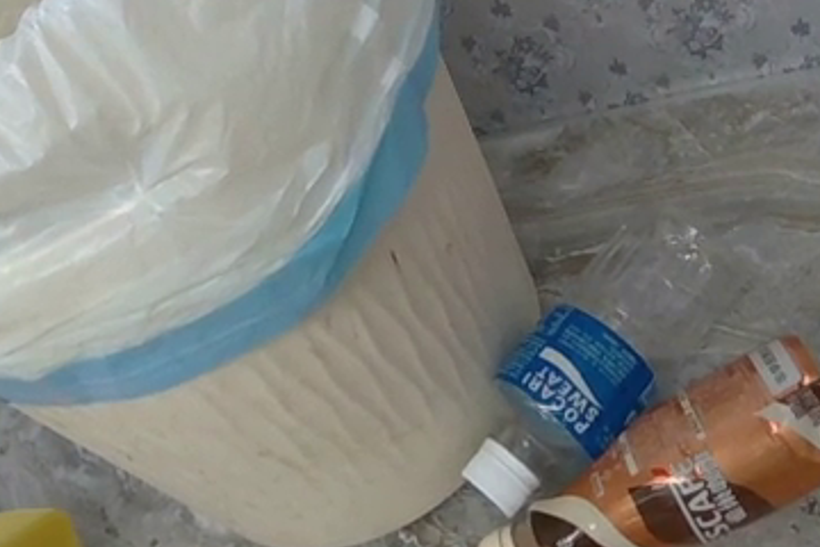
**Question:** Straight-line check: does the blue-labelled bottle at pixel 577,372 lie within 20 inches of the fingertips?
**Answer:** yes

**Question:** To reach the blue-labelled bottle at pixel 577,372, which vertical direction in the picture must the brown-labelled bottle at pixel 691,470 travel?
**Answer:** up

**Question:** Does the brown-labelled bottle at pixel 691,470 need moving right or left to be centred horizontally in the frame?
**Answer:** left

